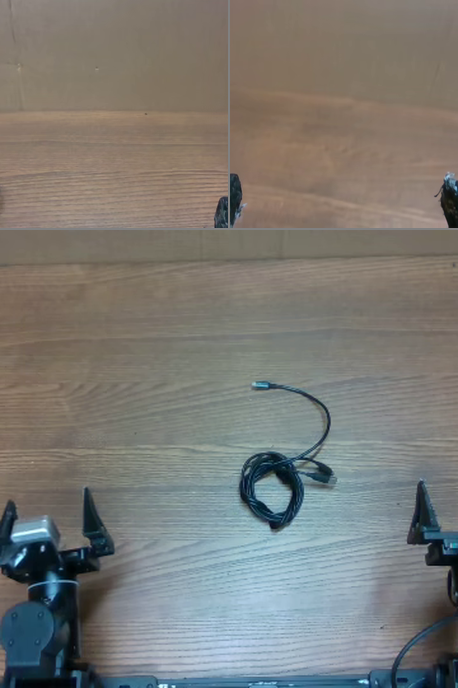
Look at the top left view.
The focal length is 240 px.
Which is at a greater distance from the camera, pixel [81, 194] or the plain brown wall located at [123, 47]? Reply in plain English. Of the two, pixel [81, 194] and the plain brown wall located at [123, 47], the farther is the plain brown wall located at [123, 47].
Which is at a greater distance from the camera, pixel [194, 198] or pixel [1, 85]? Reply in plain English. Of the two, pixel [194, 198] and pixel [1, 85], the farther is pixel [1, 85].
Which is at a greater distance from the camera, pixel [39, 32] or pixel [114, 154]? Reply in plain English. Of the two, pixel [39, 32] and pixel [114, 154], the farther is pixel [39, 32].
